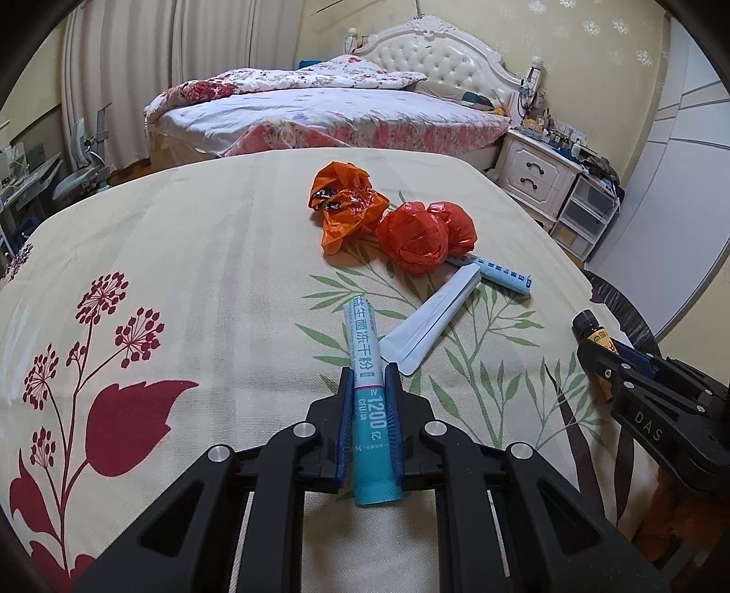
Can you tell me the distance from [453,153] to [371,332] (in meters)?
1.236

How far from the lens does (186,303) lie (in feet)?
0.492

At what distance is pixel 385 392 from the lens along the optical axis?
11.2 cm

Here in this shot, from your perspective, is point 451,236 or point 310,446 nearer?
point 310,446

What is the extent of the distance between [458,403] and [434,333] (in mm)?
41

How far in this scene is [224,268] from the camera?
17.3 centimetres

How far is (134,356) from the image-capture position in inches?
4.66

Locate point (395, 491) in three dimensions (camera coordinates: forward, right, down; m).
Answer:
(0.092, 0.010, 0.072)

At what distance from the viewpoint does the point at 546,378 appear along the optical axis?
0.146 metres

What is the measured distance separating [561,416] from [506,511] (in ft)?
0.358

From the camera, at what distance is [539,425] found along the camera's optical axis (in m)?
0.126

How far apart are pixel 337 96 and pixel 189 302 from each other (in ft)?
3.440

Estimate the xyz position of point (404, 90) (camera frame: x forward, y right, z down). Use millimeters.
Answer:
(1542, 247, -1534)

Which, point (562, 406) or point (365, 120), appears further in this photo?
point (365, 120)

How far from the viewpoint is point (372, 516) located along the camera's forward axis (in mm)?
93

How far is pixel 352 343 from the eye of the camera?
0.131 m

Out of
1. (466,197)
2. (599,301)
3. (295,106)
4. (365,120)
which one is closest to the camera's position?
(599,301)

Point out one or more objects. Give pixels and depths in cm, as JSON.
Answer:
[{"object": "tablecloth", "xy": [205, 256], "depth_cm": 17.9}]
